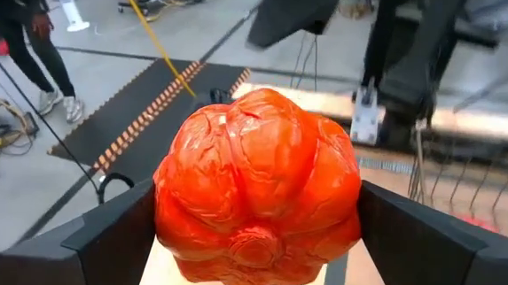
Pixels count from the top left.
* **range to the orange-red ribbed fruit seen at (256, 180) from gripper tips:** 1.3 inches
